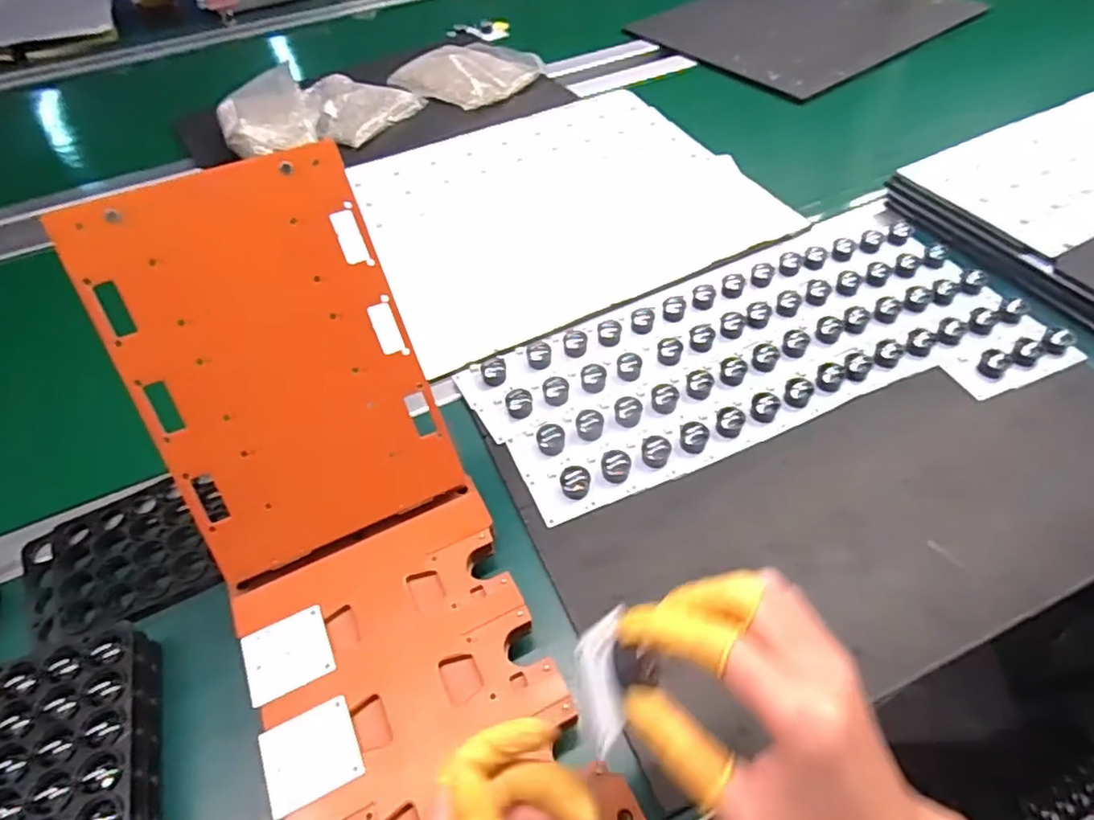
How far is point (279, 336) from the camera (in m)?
0.385
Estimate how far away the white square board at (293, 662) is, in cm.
37.5
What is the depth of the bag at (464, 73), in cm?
91.2
